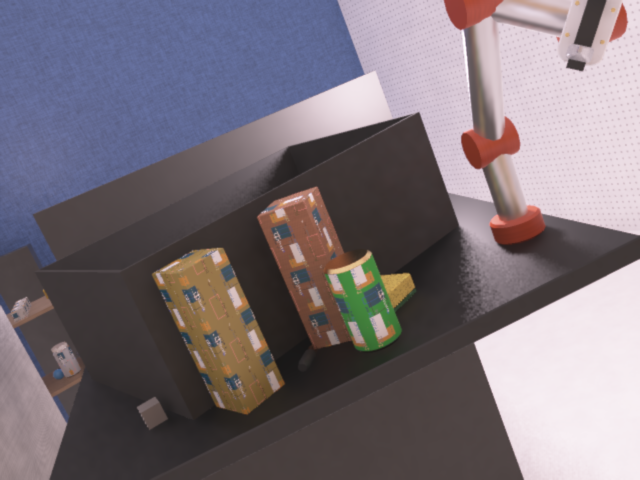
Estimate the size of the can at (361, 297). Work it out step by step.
Real size ~ 13.2 cm
Edges: (344, 253), (382, 349)
Apparent size = sqrt((382 - 344)**2 + (349 - 253)**2) = 103 px
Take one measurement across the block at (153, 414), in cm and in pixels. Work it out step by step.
Real size ~ 3.3 cm
Edges: (146, 402), (158, 423)
Apparent size = sqrt((158 - 146)**2 + (423 - 402)**2) = 24 px
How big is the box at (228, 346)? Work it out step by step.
Real size ~ 20.9 cm
Edges: (184, 255), (257, 405)
Apparent size = sqrt((257 - 184)**2 + (405 - 255)**2) = 167 px
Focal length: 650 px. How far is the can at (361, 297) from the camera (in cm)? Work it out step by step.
Distance = focal length * real size / apparent size = 650 * 13.2 / 103 = 83.3 cm
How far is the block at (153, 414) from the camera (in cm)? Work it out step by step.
Distance = focal length * real size / apparent size = 650 * 3.3 / 24 = 89.4 cm
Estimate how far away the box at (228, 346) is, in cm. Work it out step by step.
Distance = focal length * real size / apparent size = 650 * 20.9 / 167 = 81.3 cm
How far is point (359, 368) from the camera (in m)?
0.816
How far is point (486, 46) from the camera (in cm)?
86.2
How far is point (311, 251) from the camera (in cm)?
86.9
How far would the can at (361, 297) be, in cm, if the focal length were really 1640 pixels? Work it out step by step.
Distance = focal length * real size / apparent size = 1640 * 13.2 / 103 = 210.2 cm
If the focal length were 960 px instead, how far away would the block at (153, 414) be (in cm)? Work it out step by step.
Distance = focal length * real size / apparent size = 960 * 3.3 / 24 = 132.0 cm
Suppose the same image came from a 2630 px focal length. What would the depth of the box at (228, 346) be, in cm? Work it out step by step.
Distance = focal length * real size / apparent size = 2630 * 20.9 / 167 = 329.1 cm
